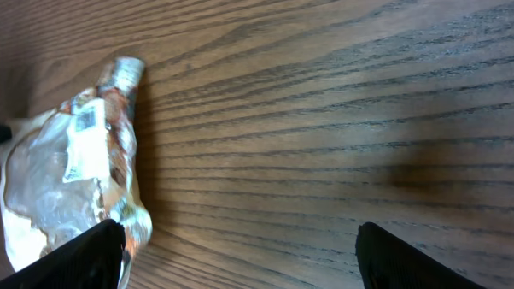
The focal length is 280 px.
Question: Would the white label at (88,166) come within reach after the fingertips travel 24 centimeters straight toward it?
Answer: yes

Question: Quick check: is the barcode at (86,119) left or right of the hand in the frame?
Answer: left

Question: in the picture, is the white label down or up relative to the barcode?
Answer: down

